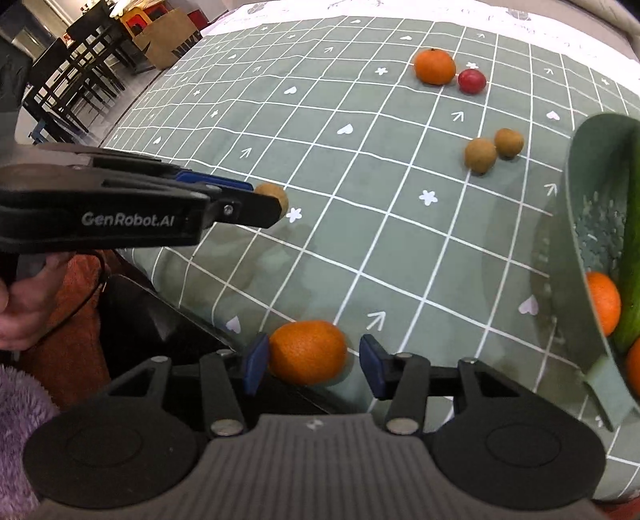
How far away from the viewer does the point at column 418, row 243 sit? Use a full sentence.
The point at column 418, row 243 is at a depth of 20.2cm.

Estimate the real-world distance between the point at column 247, row 192 and the point at column 418, row 243. Use a full sentence.
A string stretched from the point at column 247, row 192 to the point at column 418, row 243 would measure 12.3cm.

Any idea how far the point at column 401, row 133 is from the point at column 116, row 145? Use a full sentence.
The point at column 401, row 133 and the point at column 116, row 145 are 49.8cm apart.

which of the point at column 467, row 212 and the point at column 247, row 192 does the camera see from farther away
Use a full sentence.
Depth comparison of the point at column 467, row 212 and the point at column 247, row 192: the farther is the point at column 467, row 212.

The point at column 470, row 258 and the point at column 401, row 133: which of them is farther from the lens? Use a full sentence.
As for the point at column 470, row 258 and the point at column 401, row 133, the farther away is the point at column 401, row 133.

